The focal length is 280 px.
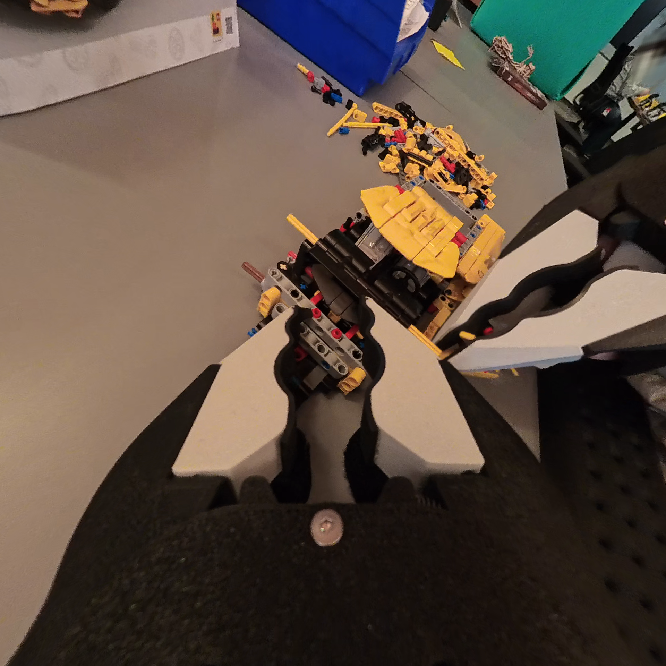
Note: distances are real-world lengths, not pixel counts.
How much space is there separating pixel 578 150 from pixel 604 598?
1.638 meters

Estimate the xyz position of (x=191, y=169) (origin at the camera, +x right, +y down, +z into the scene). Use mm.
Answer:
(-101, -117, 200)

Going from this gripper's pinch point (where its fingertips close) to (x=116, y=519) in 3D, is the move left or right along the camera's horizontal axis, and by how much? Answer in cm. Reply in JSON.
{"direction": "left", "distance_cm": 4.2}

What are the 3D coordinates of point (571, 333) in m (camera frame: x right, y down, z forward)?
(0.106, 0.000, 0.124)

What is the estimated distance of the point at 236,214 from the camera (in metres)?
0.199

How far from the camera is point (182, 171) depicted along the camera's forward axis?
196mm

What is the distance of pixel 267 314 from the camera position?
15.8 cm

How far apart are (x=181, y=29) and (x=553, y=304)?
357mm

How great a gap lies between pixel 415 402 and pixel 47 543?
0.456ft

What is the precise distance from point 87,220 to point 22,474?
0.417 ft

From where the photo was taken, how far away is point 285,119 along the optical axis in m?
0.275

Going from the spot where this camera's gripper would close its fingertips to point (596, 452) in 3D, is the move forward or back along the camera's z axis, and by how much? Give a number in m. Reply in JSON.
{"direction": "forward", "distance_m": 0.058}

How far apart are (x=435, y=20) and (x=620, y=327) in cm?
98.0

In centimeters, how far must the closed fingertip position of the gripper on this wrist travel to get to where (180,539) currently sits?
11.9

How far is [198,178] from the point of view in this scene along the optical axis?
19.9cm

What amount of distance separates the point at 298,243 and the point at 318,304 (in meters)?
0.076

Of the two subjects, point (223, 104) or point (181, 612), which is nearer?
point (181, 612)

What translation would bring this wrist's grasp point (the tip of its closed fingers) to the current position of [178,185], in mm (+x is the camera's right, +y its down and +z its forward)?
(-105, -85, 36)

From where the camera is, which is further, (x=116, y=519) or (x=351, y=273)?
(x=351, y=273)

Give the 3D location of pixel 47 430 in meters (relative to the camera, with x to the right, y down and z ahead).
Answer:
(-0.115, 0.039, 0.112)

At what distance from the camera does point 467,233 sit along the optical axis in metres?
0.231

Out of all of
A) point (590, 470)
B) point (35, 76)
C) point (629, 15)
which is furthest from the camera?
point (629, 15)

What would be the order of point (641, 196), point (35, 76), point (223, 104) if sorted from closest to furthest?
point (641, 196) → point (35, 76) → point (223, 104)

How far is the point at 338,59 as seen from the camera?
0.340 m

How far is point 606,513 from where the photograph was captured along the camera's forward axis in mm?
187

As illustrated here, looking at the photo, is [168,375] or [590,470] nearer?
[168,375]

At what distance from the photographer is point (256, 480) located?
0.195 feet
